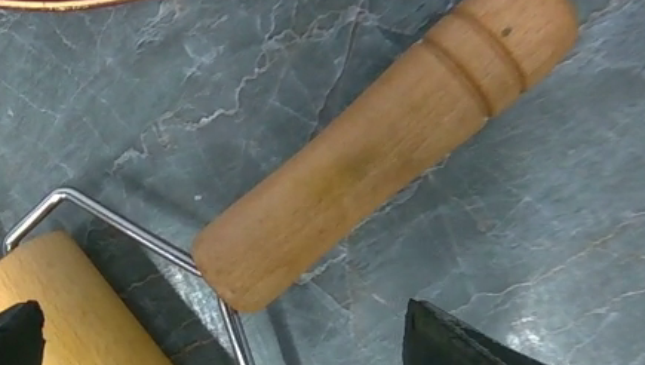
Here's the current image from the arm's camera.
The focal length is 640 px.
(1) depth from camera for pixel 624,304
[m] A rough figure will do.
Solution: around 0.19 metres
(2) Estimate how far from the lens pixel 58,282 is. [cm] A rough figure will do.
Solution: around 18 centimetres
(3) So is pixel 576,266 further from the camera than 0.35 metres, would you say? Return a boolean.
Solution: false
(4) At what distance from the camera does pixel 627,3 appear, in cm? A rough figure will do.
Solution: around 19 centimetres
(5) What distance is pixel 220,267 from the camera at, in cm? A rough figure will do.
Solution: around 17 centimetres
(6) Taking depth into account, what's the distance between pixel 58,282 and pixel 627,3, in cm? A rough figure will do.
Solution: around 18 centimetres
